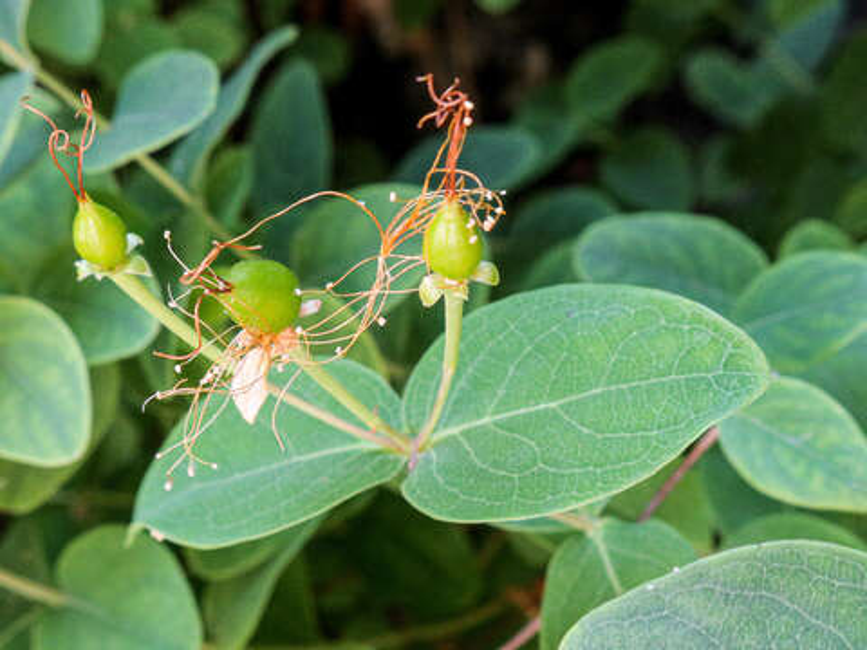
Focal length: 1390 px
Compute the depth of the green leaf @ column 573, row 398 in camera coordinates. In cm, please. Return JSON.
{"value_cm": 17.6}
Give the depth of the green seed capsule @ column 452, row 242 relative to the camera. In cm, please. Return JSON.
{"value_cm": 15.6}
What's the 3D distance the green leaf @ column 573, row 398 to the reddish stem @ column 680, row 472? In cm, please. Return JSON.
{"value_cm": 4.7}
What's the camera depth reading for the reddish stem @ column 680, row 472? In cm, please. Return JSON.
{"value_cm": 21.6}
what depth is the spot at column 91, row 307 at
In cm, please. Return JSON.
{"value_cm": 23.0}
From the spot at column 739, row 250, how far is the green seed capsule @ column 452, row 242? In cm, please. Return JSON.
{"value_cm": 10.1}
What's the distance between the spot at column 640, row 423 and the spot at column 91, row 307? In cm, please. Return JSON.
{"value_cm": 10.3}
